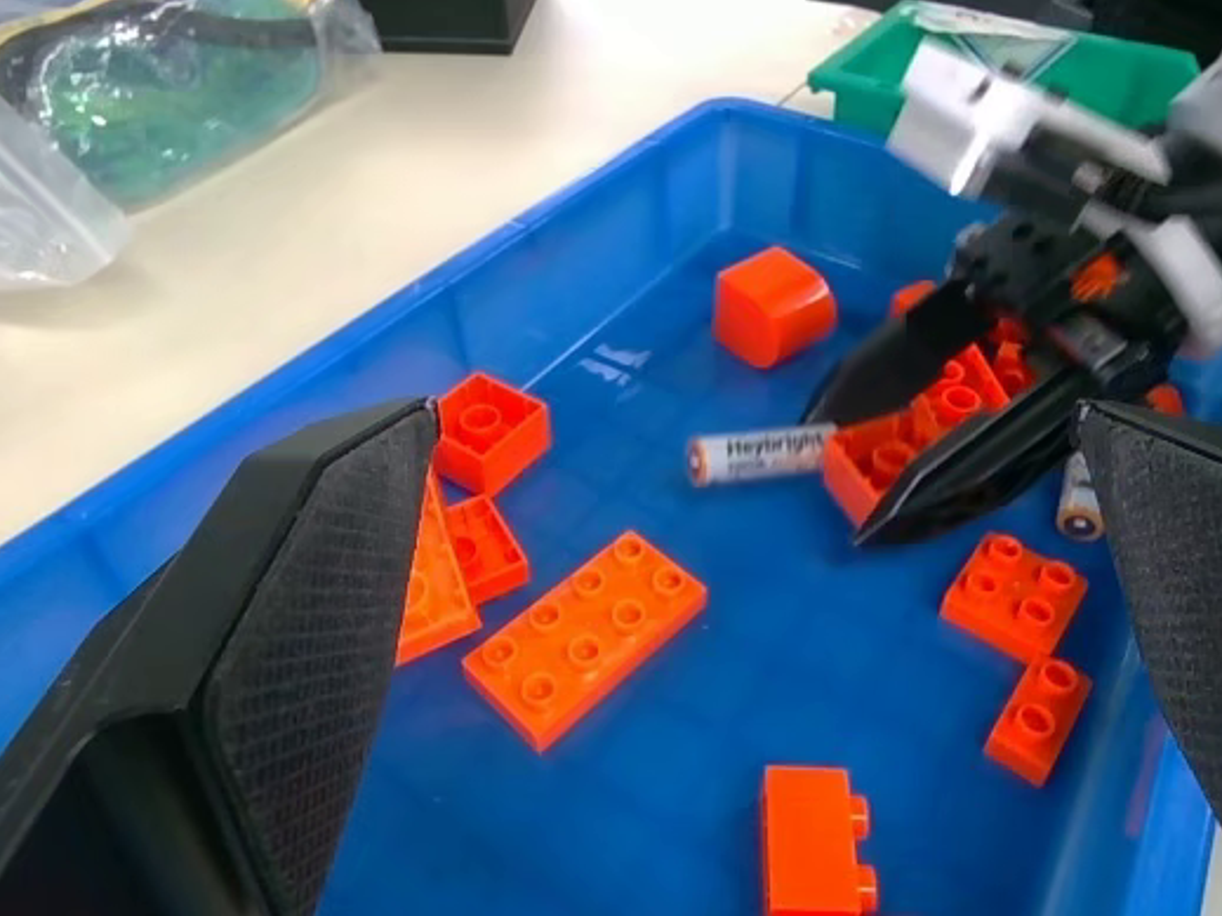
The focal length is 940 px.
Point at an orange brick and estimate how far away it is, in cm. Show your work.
Pixel: (570, 648)
Edges: (498, 710), (666, 559)
Span in pixels = sqrt((666 - 498)^2 + (710 - 559)^2) = 226 px
Real span ≈ 5.7 cm
Depth = focal length * real span / span in pixels = 940 * 5.7 / 226 = 23.7 cm
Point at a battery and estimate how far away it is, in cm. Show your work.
Pixel: (754, 455)
Edges: (687, 462), (823, 448)
Span in pixels = sqrt((823 - 687)^2 + (462 - 448)^2) = 137 px
Real span ≈ 4.1 cm
Depth = focal length * real span / span in pixels = 940 * 4.1 / 137 = 28.1 cm
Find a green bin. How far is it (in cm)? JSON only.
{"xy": [1121, 78], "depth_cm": 43.2}
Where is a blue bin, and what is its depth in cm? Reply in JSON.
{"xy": [818, 660], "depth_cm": 23.6}
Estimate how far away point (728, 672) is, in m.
0.23
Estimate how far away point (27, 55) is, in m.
0.38
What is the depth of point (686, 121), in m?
0.36
